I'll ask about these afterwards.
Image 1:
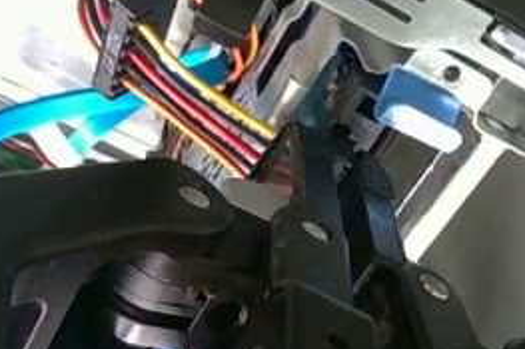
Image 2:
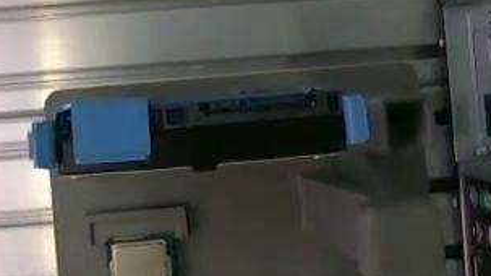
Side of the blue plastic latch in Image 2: left.
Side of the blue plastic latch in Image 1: right.
